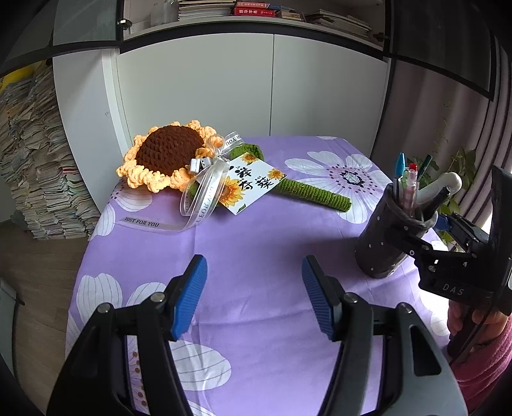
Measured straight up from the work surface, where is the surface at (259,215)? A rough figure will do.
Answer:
0 cm.
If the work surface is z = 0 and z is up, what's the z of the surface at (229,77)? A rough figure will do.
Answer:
15 cm.
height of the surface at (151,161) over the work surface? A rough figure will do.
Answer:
5 cm.
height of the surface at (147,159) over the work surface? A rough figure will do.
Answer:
6 cm.
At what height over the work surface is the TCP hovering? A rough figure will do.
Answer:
8 cm.
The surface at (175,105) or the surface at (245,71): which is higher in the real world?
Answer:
The surface at (245,71).
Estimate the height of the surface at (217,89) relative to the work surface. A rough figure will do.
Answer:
11 cm.
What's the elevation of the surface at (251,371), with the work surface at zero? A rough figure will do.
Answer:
0 cm.
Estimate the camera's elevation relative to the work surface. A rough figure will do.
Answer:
19 cm.
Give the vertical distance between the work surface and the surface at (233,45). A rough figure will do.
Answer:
26 cm.
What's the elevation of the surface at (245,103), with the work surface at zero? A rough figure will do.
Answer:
5 cm.
